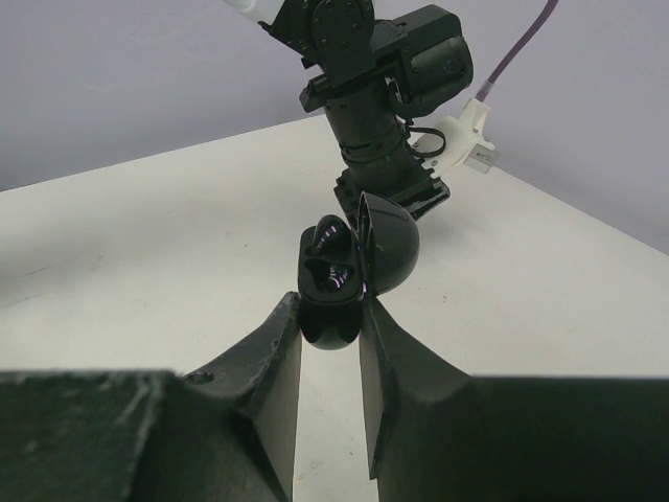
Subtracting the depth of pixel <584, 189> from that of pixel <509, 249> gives -81 mm.
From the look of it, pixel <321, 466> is 296 mm from the camera.
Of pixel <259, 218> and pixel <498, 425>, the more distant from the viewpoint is pixel <259, 218>.
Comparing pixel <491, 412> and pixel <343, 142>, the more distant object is pixel <343, 142>.
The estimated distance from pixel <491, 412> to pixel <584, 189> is 651 mm.
